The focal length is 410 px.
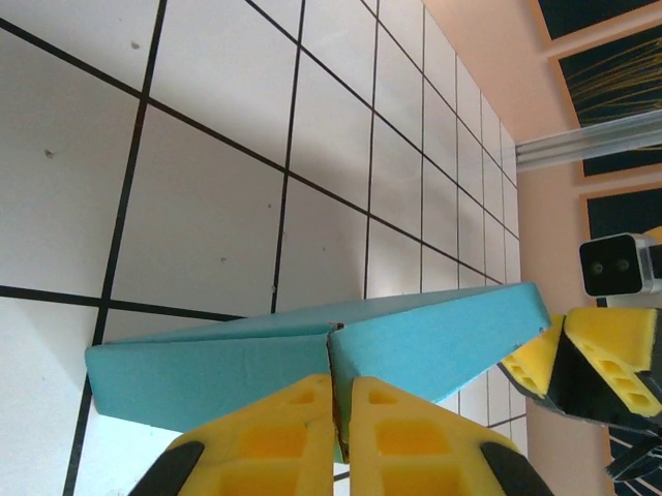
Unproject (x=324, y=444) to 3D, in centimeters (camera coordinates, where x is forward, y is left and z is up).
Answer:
(6.4, 0.1, -3.0)

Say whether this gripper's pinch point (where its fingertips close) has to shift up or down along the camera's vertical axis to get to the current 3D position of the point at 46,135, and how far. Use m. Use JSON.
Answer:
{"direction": "up", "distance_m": 0.080}

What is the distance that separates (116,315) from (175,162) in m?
0.081

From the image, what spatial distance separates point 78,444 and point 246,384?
102 mm

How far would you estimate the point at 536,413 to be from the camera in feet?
2.255

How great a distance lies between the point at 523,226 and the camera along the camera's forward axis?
780 mm

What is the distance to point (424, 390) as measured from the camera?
119mm

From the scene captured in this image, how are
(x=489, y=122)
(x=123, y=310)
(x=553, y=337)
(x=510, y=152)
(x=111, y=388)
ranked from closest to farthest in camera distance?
(x=111, y=388)
(x=123, y=310)
(x=553, y=337)
(x=489, y=122)
(x=510, y=152)

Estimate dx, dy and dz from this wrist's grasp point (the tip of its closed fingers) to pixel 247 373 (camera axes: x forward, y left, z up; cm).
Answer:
(1.6, 2.3, 0.1)

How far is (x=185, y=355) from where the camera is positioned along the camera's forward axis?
12.5 cm

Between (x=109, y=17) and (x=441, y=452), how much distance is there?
22.3 cm

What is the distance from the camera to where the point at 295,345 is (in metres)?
0.099

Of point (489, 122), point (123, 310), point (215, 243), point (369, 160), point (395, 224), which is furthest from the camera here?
point (489, 122)

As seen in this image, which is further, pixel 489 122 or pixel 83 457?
pixel 489 122

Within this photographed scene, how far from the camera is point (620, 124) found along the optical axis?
69.5cm

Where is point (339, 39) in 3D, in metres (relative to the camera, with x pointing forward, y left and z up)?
(0.339, -0.009, 0.175)

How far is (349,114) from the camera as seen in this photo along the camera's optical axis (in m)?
0.340

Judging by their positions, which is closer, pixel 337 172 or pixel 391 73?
pixel 337 172

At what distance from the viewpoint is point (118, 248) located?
18.2 cm

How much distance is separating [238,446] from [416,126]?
42.3cm

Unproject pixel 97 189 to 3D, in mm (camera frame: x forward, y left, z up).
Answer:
(177, 101, 27)

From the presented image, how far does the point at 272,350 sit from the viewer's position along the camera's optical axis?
4.11 inches

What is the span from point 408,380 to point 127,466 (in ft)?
0.455

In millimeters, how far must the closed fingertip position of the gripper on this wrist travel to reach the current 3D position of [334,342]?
13

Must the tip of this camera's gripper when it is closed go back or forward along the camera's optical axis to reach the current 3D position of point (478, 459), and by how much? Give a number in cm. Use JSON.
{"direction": "back", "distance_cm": 3.5}

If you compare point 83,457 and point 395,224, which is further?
point 395,224

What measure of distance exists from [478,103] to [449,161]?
0.608 ft
